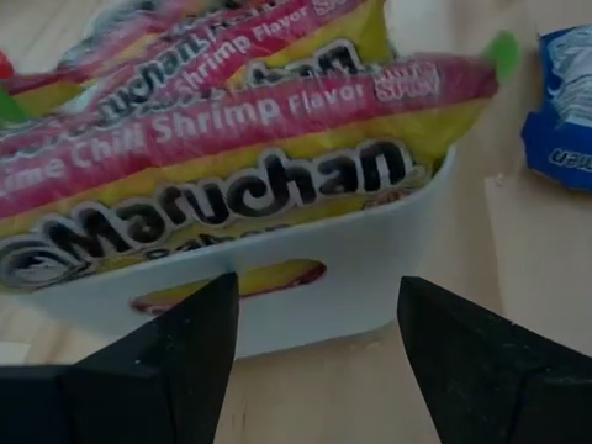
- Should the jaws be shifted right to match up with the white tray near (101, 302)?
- no
